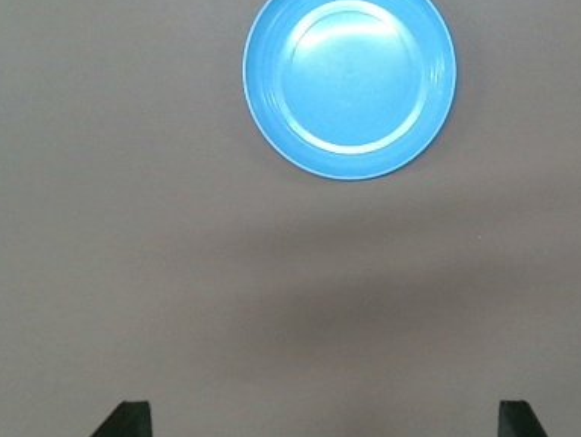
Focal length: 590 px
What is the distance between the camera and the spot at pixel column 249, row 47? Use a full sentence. Relative to the camera, the spot at pixel column 249, row 47 sits at a depth of 543 mm.
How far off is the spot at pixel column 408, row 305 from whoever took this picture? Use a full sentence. The spot at pixel column 408, row 305 appears at a camera distance of 605 mm.
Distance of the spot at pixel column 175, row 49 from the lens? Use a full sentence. The camera is separated from the spot at pixel column 175, row 49 by 574 mm.
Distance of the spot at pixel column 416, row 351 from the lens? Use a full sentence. The distance from the camera to the spot at pixel column 416, row 351 is 616 mm.
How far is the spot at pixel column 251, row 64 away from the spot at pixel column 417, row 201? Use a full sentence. The segment joining the spot at pixel column 251, row 64 and the spot at pixel column 417, row 201 has a length of 208 mm.
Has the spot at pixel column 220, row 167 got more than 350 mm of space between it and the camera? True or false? True.
